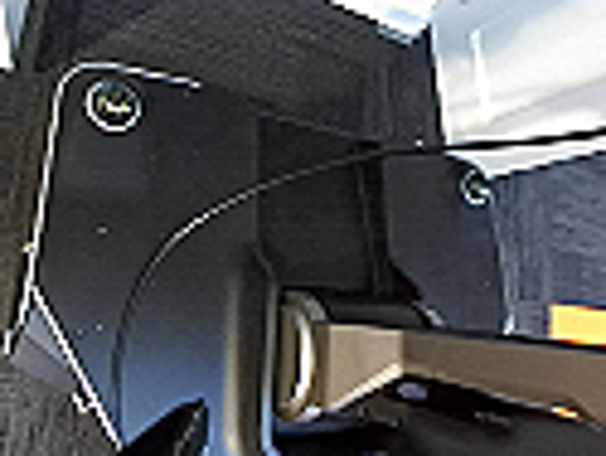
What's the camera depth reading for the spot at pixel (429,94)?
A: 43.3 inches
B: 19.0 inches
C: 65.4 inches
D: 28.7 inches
A
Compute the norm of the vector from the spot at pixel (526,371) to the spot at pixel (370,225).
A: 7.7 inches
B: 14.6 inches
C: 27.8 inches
B
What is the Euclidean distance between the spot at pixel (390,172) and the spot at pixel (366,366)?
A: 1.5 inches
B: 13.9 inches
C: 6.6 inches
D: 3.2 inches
B
